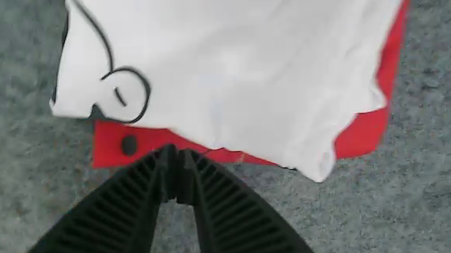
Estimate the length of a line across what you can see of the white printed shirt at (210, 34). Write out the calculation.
True size ≈ 17.0 cm
Opposite edges: (66, 25), (399, 47)
Size in pixels = √((399 − 66)² + (47 − 25)²) = 334 px
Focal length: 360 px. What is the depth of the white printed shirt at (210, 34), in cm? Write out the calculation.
Depth = focal length × true size / size in pixels = 360 × 17.0 / 334 = 18.3 cm
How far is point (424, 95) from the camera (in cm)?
22.7
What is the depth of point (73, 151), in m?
0.229
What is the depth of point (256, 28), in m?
0.169
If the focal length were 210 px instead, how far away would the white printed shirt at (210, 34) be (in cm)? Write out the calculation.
Depth = focal length × true size / size in pixels = 210 × 17.0 / 334 = 10.7 cm
